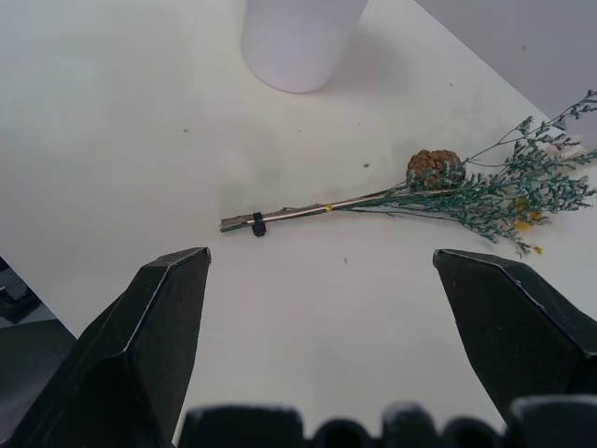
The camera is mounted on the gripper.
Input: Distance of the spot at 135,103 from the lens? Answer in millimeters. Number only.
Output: 248
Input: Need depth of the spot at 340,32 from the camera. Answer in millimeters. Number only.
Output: 244
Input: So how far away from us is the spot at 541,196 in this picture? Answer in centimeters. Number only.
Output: 30
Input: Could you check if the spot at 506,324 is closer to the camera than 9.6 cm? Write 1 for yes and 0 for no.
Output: 1
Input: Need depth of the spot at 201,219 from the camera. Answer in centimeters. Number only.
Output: 23
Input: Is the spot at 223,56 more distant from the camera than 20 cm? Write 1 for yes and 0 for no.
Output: 1
